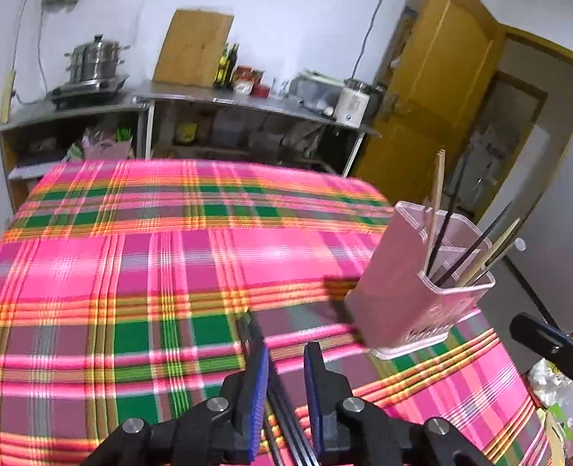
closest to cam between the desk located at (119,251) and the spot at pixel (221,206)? The desk located at (119,251).
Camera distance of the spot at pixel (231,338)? 24.8 cm.
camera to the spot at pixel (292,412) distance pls 20.1 cm.
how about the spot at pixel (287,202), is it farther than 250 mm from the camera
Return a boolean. True
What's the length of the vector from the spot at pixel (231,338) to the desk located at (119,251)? 17.6 cm.
